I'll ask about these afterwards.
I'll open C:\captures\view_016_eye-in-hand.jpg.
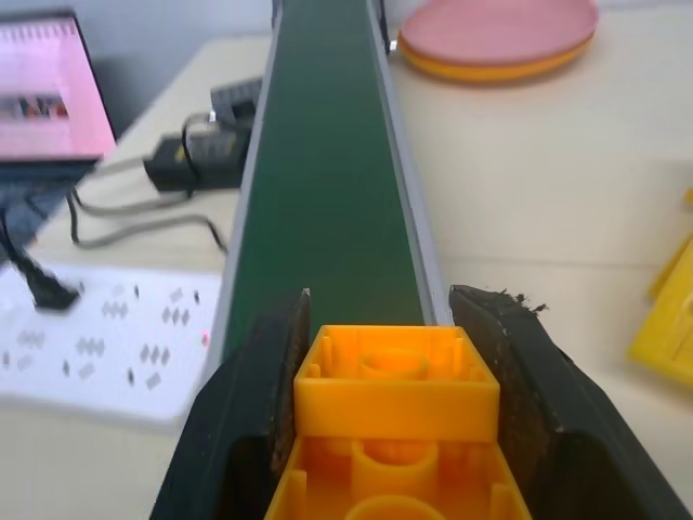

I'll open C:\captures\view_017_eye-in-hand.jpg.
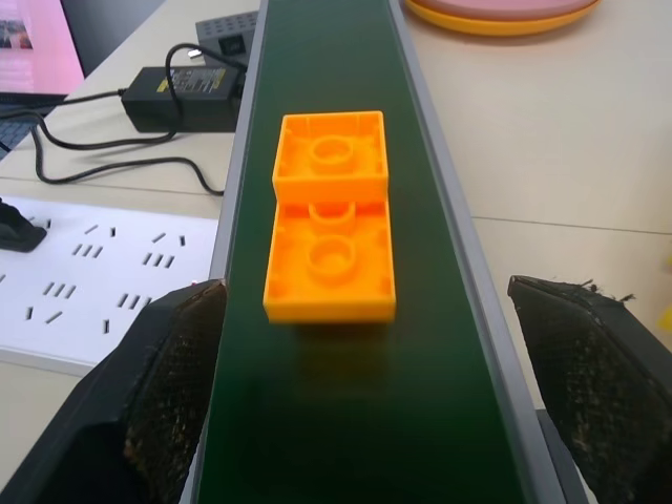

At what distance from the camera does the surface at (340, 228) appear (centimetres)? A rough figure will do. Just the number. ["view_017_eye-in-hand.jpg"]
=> 12
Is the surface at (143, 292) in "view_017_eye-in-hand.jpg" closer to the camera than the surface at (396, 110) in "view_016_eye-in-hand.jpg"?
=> Yep
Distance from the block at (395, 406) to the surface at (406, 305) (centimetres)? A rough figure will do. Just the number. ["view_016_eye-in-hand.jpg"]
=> 11
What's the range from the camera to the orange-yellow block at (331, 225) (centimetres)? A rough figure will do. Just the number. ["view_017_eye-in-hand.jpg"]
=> 12
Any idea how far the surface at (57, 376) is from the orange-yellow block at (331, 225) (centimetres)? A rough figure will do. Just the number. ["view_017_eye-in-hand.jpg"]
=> 17
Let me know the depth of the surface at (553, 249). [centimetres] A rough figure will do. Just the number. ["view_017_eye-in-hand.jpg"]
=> 23
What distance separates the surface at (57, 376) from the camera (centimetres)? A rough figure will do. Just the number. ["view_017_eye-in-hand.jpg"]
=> 20
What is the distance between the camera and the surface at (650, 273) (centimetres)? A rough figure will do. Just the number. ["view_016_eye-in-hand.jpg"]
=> 24
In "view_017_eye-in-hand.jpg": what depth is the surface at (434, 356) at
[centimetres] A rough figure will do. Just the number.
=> 13
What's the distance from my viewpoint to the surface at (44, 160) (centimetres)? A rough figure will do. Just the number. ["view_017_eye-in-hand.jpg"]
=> 32
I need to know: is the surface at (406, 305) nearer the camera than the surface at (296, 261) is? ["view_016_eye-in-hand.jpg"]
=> Yep
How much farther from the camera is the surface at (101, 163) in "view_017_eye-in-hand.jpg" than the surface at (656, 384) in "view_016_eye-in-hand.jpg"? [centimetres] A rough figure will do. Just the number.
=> 11
